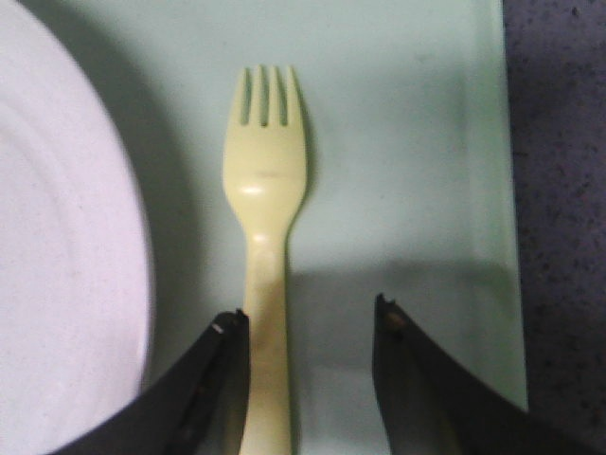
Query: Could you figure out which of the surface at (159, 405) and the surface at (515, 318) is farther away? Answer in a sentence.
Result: The surface at (515, 318) lies farther out.
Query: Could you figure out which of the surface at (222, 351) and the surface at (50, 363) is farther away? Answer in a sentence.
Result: The surface at (50, 363) lies farther out.
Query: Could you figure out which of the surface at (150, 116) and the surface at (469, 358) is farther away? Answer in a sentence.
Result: The surface at (150, 116) lies farther out.
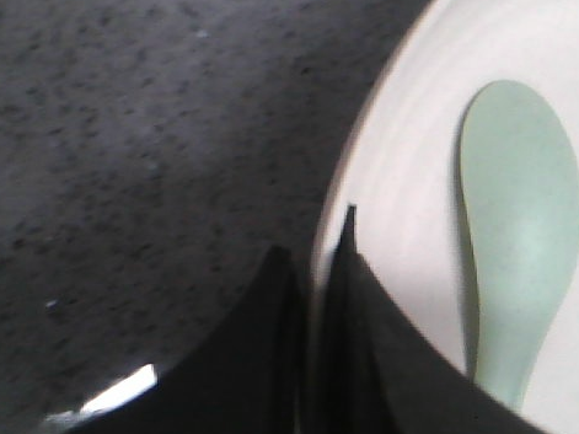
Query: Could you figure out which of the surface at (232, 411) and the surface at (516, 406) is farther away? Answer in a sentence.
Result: The surface at (516, 406) lies farther out.
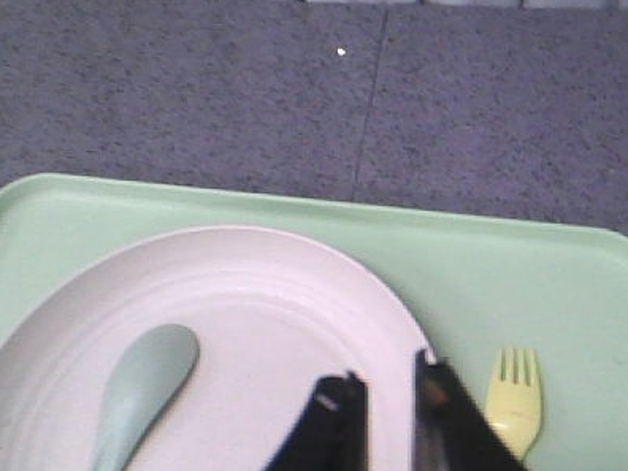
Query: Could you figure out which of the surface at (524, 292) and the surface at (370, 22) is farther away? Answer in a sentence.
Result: The surface at (370, 22) lies farther out.
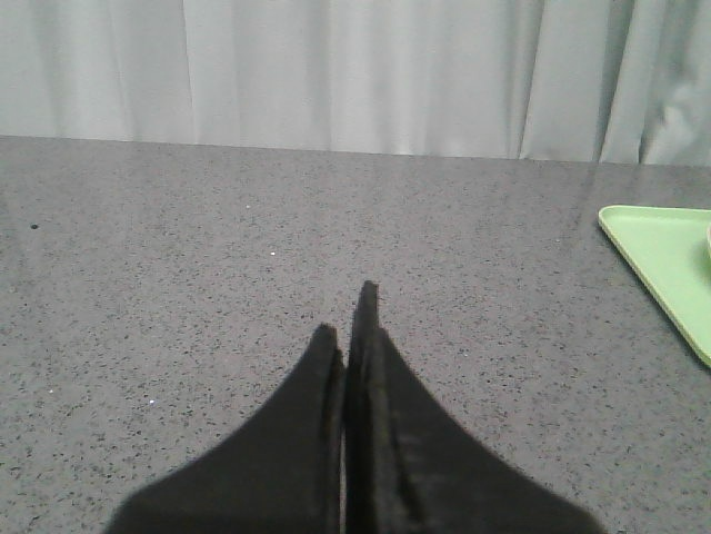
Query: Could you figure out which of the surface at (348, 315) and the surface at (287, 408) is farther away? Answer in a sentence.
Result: The surface at (348, 315) lies farther out.
